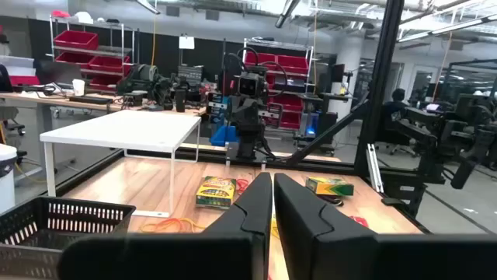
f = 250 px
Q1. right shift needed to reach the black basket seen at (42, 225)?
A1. No

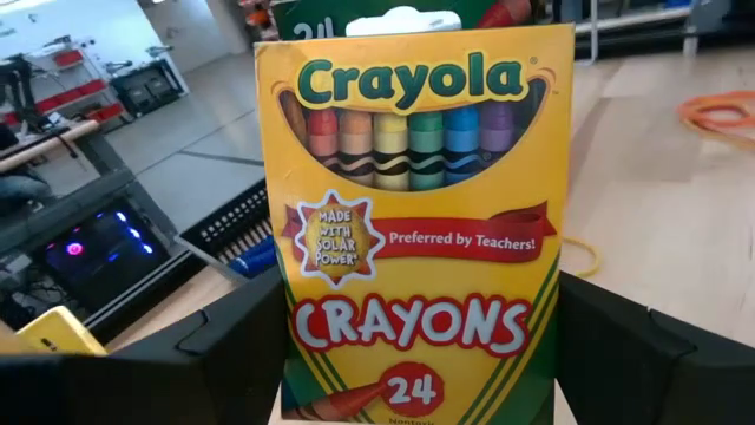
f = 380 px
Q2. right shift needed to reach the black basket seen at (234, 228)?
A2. No

